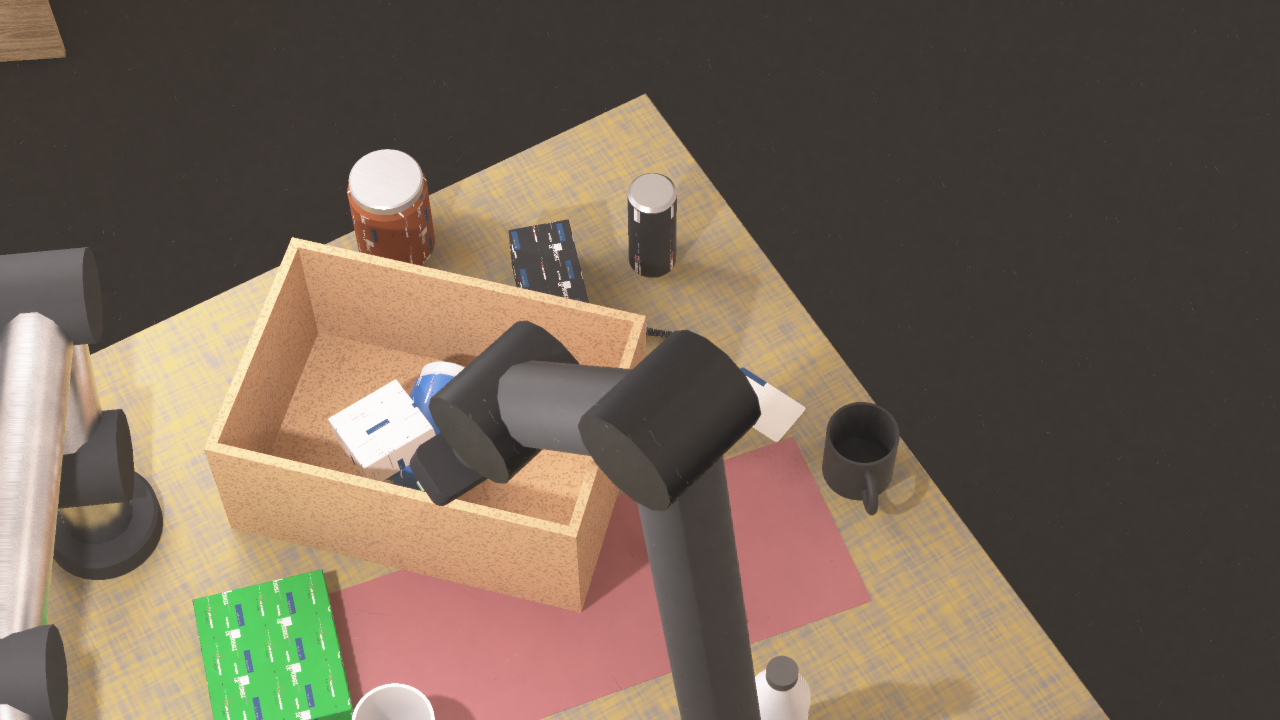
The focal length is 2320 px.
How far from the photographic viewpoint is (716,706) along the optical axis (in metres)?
1.899

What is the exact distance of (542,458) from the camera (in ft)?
8.066

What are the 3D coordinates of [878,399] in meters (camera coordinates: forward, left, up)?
(3.468, -0.357, -0.059)

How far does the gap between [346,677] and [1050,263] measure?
5.378ft

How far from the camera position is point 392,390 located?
238.3cm

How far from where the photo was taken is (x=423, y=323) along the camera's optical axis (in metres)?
2.464

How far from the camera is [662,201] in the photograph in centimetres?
247.1

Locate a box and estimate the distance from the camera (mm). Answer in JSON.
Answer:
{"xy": [381, 431], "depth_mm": 2354}

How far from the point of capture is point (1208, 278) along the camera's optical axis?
357.6cm

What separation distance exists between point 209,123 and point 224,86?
0.077 m

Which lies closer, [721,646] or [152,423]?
[721,646]

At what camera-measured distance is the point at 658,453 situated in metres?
1.577

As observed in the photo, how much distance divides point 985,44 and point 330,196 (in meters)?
1.101

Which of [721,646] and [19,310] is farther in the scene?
[19,310]

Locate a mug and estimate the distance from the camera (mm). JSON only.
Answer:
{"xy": [860, 452], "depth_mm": 2459}

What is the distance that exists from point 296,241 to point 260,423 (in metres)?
0.193

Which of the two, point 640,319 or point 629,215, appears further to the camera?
point 629,215

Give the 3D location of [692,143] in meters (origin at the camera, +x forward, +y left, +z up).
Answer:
(3.717, -0.084, 0.347)

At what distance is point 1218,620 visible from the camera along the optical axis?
3277 mm
